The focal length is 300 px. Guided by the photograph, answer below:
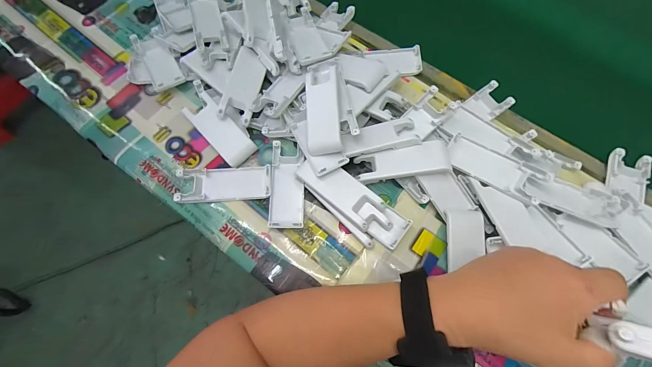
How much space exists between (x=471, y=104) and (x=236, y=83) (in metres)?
0.297

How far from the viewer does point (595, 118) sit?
1.806 ft

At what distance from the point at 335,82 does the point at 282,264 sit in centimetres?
20.9

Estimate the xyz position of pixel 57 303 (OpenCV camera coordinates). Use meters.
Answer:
(-0.861, 0.385, 0.970)

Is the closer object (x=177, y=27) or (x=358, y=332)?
(x=358, y=332)

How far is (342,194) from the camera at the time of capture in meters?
0.324

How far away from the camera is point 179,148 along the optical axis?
0.371m

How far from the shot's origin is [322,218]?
0.348 metres

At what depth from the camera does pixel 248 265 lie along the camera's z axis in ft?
1.081

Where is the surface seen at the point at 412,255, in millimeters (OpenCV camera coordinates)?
(96, 80, 333)

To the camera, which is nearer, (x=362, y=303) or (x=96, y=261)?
(x=362, y=303)

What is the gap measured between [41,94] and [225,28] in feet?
0.823

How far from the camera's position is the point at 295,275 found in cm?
32.2

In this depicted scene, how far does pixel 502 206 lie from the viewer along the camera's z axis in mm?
325

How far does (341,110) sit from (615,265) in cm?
32.9

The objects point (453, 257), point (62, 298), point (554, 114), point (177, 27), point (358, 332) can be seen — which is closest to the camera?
point (358, 332)

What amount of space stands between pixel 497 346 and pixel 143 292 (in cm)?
118.6

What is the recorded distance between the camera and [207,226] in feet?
1.113

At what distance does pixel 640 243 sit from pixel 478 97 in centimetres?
23.0

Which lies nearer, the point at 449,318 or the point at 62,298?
the point at 449,318

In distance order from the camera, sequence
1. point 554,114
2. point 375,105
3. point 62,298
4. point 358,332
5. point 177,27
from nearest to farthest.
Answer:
point 358,332 < point 375,105 < point 177,27 < point 554,114 < point 62,298

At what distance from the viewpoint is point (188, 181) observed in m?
0.347

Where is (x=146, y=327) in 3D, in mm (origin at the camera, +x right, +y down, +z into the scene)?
(-621, 499, 1047)
